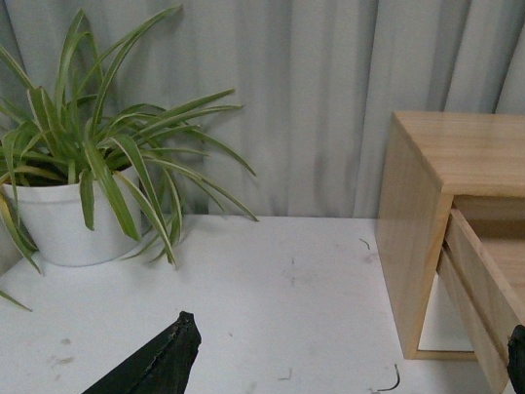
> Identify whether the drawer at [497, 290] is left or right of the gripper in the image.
right
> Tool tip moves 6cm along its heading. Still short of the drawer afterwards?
yes
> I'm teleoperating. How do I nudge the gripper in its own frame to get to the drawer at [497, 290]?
11.0cm to the right, 8.2cm down, 12.1cm forward
